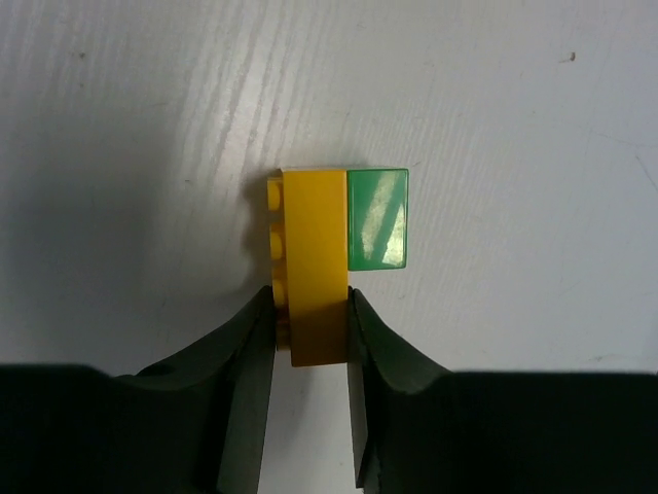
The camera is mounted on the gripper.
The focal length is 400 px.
larger by longest dimension, the yellow lego at (x=309, y=241) vs the square green brick at (x=377, y=190): The yellow lego
the yellow lego at (x=309, y=241) breadth: 2 cm
